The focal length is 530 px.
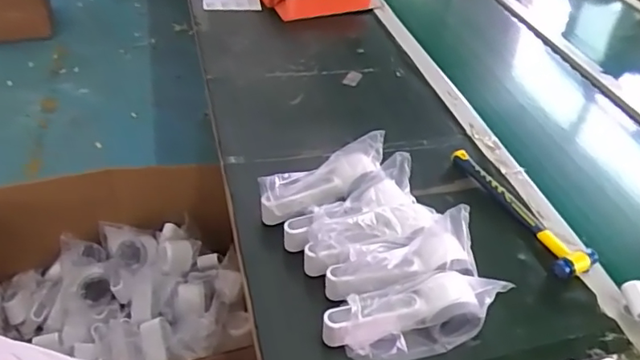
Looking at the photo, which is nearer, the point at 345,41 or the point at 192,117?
the point at 345,41

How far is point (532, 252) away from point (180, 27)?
230.1cm

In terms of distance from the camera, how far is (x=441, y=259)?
591 mm

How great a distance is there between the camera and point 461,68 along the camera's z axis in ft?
5.114

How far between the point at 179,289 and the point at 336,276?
1.415 ft

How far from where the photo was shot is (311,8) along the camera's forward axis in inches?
44.80

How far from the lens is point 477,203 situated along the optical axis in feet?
2.441

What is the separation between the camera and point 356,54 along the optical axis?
1.035 m

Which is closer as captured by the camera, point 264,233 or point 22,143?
point 264,233

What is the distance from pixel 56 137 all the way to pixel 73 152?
9.4 centimetres

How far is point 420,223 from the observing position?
626 millimetres

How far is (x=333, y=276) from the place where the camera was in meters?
0.586

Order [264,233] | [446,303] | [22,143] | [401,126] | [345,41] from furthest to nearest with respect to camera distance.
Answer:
1. [22,143]
2. [345,41]
3. [401,126]
4. [264,233]
5. [446,303]

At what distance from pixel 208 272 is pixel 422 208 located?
1.455ft

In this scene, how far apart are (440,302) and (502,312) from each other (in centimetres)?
11.4

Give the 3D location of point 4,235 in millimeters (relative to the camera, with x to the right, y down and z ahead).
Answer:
(-568, 101, 952)

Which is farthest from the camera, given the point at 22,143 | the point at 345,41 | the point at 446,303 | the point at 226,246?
the point at 22,143

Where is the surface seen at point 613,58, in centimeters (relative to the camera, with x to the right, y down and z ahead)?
(117.1, -48.7, 211.5)

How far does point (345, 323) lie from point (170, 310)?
0.459 m

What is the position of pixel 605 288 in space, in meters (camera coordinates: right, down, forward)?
(0.350, 0.132, 0.648)

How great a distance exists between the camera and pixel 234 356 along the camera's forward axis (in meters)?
0.703

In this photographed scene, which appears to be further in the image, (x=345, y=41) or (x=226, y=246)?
(x=345, y=41)

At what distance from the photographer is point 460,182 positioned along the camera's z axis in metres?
0.777
